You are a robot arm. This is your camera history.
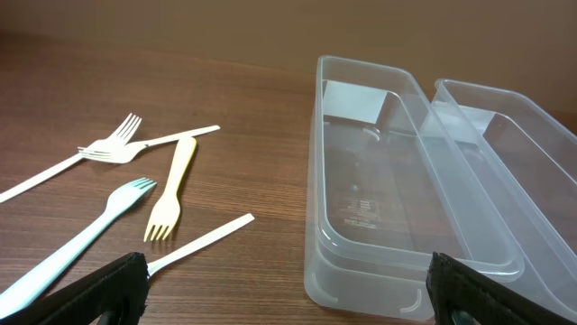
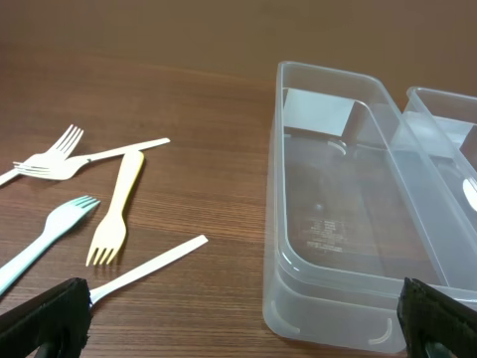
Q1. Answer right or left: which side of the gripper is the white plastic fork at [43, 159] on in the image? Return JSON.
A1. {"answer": "left"}

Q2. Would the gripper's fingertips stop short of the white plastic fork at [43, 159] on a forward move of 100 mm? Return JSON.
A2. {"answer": true}

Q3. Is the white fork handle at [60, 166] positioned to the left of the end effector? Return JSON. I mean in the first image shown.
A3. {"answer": true}

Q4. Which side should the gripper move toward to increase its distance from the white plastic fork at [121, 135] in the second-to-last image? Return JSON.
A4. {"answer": "right"}

